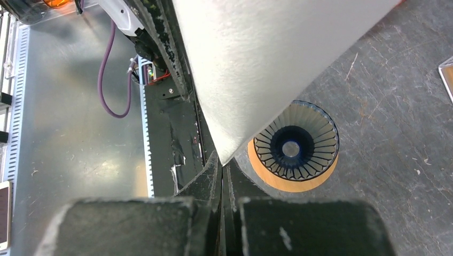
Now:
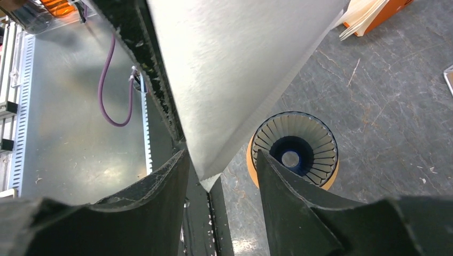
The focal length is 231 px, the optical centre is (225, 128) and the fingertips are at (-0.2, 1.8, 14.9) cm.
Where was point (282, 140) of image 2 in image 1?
[284, 130]
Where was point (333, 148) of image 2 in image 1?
[334, 136]
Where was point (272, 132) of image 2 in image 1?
[273, 121]
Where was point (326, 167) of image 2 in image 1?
[327, 155]
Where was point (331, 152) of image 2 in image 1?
[332, 140]
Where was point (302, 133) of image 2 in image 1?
[303, 123]
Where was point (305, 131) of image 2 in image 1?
[306, 121]
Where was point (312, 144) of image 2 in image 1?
[312, 133]
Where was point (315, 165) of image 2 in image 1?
[316, 154]
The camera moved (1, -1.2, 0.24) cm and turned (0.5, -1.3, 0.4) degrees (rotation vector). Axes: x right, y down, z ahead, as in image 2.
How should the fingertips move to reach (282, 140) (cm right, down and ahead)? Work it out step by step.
Same point in image 1: (284, 130)
Lens distortion: small
Corrected for the turn = (284, 130) rotated by (-0.5, 1.3, -0.4) degrees = (290, 132)
Parallax in x = 290 − 282 = 8 px, too small to triangulate
Depth by eye ≈ 32.0 cm
Right of the camera = (x − centre x) × depth / focal length = (282 − 225) × 32.0 / 231 = 7.9 cm
Down from the camera = (y − centre y) × depth / focal length = (140 − 128) × 32.0 / 231 = 1.7 cm
From the fingertips = (right, down, depth) − fingertips = (7.9, 1.7, 32.0) − (-0.2, 1.8, 14.9) = (8.1, -0.1, 17.1) cm
Would closing now pinch that exact spot? no
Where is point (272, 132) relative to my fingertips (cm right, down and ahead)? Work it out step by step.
Same point in image 1: (273, 121)
Lens distortion: small
Corrected for the turn = (273, 121) rotated by (-0.5, 1.3, -0.4) degrees = (278, 123)
Parallax in y = 123 − 132 = -9 px, too small to triangulate
Depth by eye ≈ 30.9 cm
Right of the camera = (x − centre x) × depth / focal length = (272 − 225) × 30.9 / 231 = 6.3 cm
Down from the camera = (y − centre y) × depth / focal length = (132 − 128) × 30.9 / 231 = 0.5 cm
From the fingertips = (right, down, depth) − fingertips = (6.3, 0.5, 30.9) − (-0.2, 1.8, 14.9) = (6.5, -1.3, 16.0) cm
Would closing now pinch that exact spot? no
